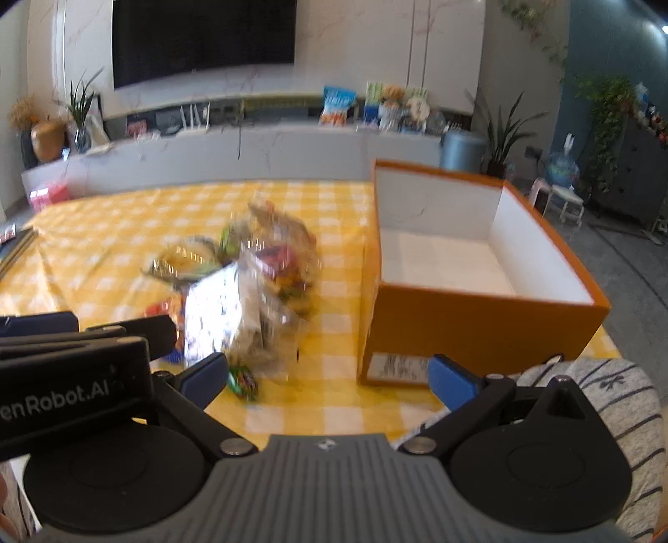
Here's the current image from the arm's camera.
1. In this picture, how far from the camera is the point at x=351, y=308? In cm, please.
34.0 centimeters
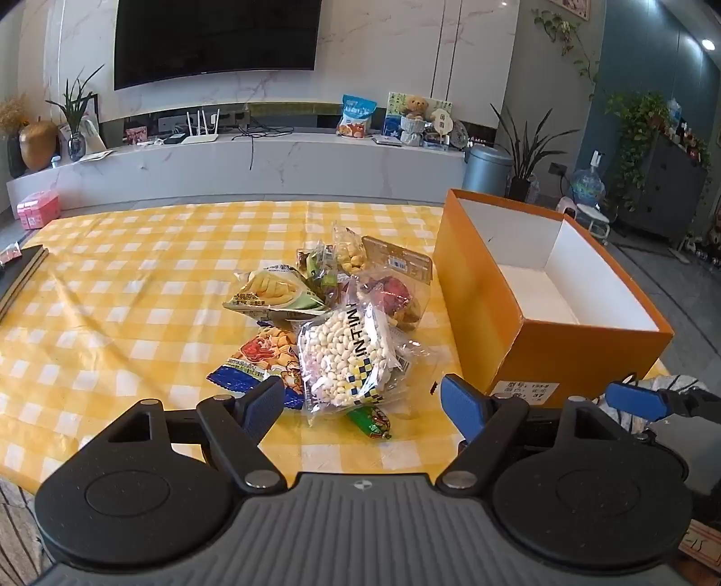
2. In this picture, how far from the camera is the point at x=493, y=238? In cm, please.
49.1 centimeters
